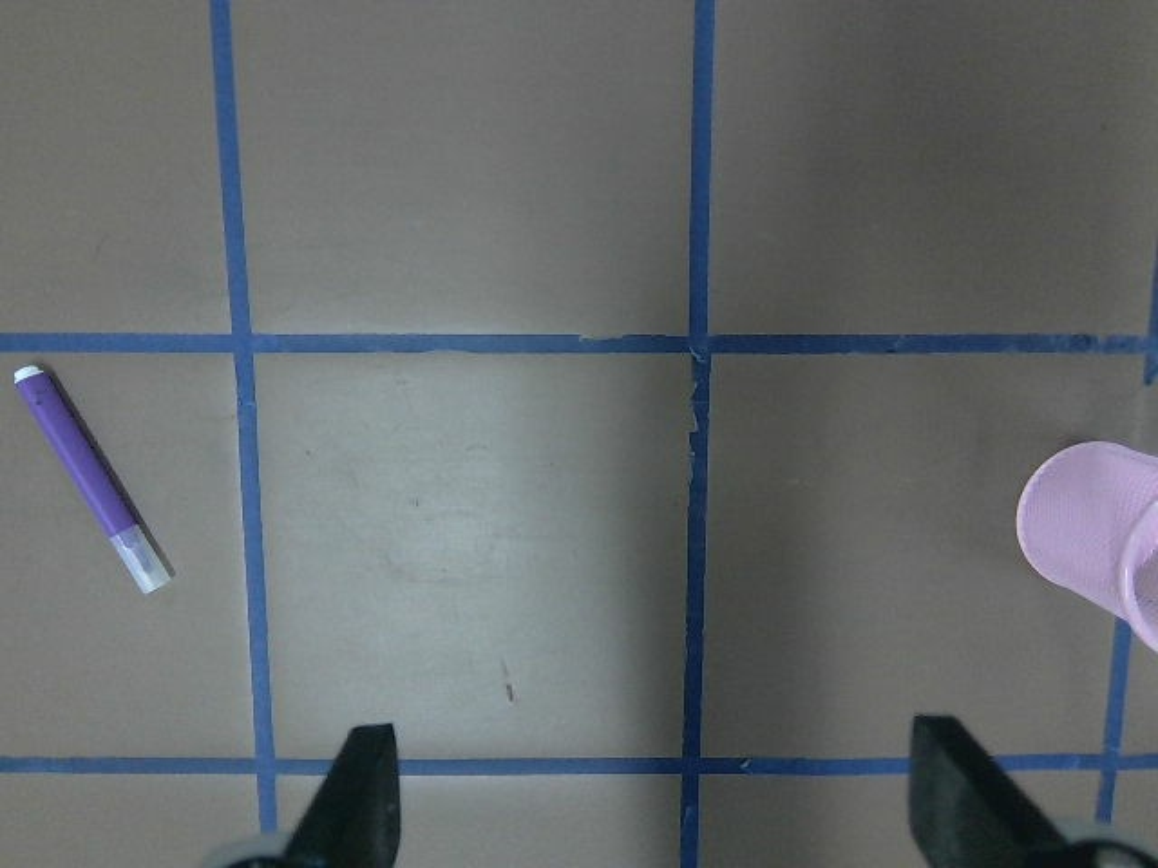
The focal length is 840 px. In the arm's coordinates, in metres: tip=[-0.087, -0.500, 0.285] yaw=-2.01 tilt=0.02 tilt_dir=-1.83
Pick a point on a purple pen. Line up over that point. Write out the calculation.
Purple pen: at (33, 384)
Spot straight below the gripper: (602, 483)
Error right in the picture ≈ -0.292 m
Error up in the picture ≈ 0.062 m
Picture right, in the arm's axes = (cos(yaw), sin(yaw)) = (cos(-2.01), sin(-2.01)) = (-0.425, -0.905)
Picture up, in the arm's axes = (-sin(yaw), cos(yaw)) = (0.905, -0.425)
Move = error right · picture right + error up · picture up = -0.292 · (-0.425, -0.905) + 0.062 · (0.905, -0.425) = (0.180, 0.238) m
New position = tip + move = (-0.087, -0.500) + (0.180, 0.238) = (0.093, -0.262) m
Length of the move = √(0.180² + 0.238²) = 0.298 m
Already lined up (within 0.02 m)? 0.298 ≥ 0.02, so no
